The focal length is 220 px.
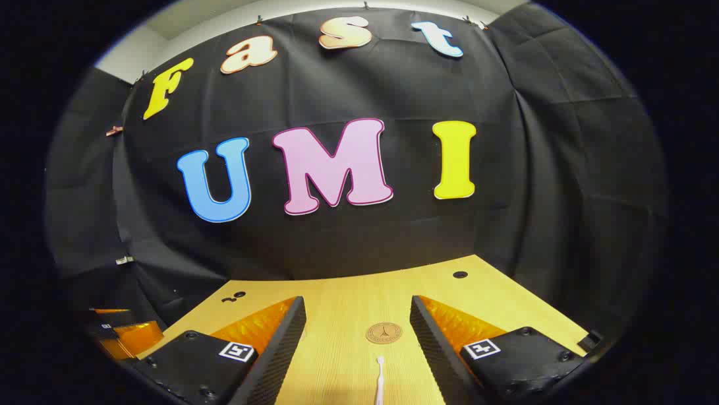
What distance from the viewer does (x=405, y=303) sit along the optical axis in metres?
0.536

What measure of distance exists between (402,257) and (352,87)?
2.301ft

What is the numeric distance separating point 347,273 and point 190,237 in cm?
67.7

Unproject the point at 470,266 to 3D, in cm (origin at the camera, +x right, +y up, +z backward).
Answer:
(40.3, -25.8, -65.5)

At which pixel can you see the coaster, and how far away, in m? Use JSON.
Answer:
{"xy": [383, 333], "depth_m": 0.415}

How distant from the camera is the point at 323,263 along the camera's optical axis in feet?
2.464

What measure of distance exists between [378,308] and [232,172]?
663 mm

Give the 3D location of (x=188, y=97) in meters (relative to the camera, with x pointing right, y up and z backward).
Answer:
(-0.606, 0.436, -0.480)

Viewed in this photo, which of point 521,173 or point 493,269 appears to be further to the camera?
point 521,173

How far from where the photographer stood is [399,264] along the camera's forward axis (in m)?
0.769

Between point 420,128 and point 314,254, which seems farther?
point 314,254

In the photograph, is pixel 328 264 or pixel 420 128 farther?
pixel 328 264

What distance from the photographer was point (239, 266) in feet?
2.415

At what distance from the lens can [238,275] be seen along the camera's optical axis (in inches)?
29.61

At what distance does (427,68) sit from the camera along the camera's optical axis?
587 millimetres

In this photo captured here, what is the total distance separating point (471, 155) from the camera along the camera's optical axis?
66.4cm

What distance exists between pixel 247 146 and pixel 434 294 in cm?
78.4

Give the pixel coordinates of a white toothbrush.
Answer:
(380, 384)

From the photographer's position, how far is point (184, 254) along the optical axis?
660 mm
